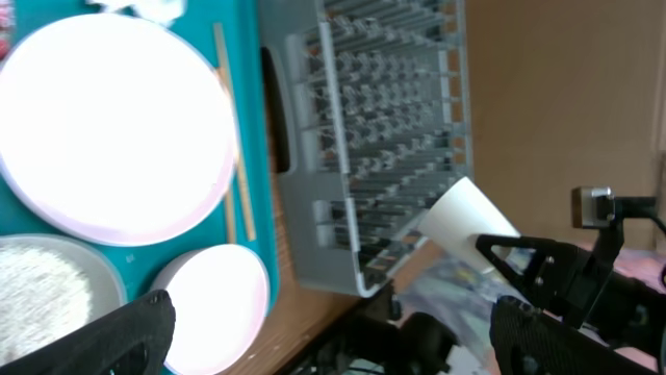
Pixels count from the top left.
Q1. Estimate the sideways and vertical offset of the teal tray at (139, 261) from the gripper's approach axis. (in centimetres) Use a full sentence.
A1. To line the gripper up with the teal tray at (139, 261) in its own frame, it should move 17.2 centimetres to the left and 11.8 centimetres down.

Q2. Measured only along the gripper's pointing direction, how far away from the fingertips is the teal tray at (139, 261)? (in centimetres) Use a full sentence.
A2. The forward distance from the fingertips along the tool axis to the teal tray at (139, 261) is 16.8 centimetres.

